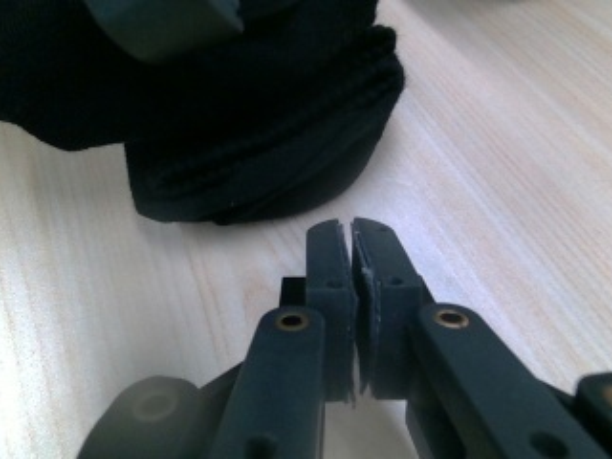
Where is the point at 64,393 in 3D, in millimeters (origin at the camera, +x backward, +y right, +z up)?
(-106, -62, -42)

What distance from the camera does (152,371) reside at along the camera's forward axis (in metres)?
0.107

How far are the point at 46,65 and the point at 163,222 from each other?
0.048 m

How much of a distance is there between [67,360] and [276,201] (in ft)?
0.228

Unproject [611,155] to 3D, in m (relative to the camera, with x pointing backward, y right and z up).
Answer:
(-0.127, 0.095, 0.023)

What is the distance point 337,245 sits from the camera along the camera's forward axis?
84 millimetres

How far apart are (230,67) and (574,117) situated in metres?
0.114

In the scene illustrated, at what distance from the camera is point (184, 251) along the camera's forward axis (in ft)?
0.400

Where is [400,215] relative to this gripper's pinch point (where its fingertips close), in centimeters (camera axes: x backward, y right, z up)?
(-1.0, 1.8, 1.1)

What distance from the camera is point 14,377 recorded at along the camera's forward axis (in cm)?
10.9

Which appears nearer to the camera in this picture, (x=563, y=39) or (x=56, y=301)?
(x=56, y=301)

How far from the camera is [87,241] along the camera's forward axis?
4.95 inches

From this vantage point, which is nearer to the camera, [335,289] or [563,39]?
[335,289]

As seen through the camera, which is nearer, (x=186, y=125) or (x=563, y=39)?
(x=186, y=125)

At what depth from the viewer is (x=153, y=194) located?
0.361 ft

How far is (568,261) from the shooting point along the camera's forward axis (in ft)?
0.370

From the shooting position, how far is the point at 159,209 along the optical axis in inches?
4.40

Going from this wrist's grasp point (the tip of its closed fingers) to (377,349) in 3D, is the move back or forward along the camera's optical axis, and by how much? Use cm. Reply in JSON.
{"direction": "back", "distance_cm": 4.4}

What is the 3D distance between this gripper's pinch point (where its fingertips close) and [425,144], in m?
0.049

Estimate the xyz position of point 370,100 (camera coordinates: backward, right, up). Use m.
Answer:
(-0.113, 0.018, 0.035)

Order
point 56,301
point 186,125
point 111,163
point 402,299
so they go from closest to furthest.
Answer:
point 402,299, point 186,125, point 56,301, point 111,163

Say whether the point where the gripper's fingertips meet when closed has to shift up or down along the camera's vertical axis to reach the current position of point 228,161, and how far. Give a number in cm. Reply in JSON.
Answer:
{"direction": "up", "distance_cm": 2.4}

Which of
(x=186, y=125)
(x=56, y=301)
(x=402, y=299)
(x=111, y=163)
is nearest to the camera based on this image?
(x=402, y=299)

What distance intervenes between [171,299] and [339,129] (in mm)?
66

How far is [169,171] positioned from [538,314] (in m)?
0.102

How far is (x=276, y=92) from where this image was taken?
10.0cm

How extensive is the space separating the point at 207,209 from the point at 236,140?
2.0 centimetres
